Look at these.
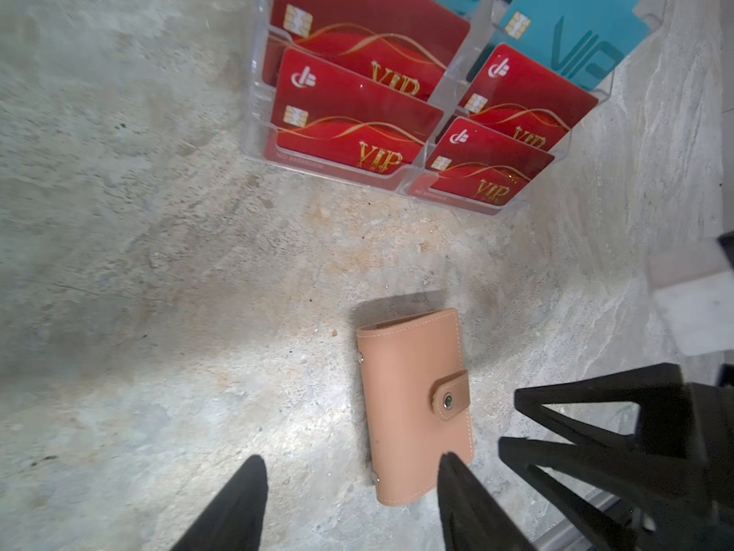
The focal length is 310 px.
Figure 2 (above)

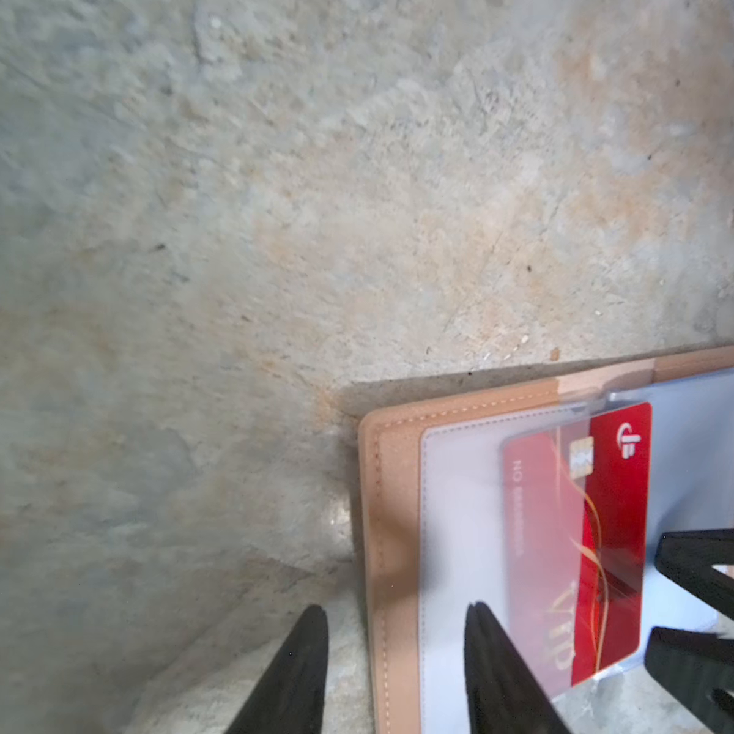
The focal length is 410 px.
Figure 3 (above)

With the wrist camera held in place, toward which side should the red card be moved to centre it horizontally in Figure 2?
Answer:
left
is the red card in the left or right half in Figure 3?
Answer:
right
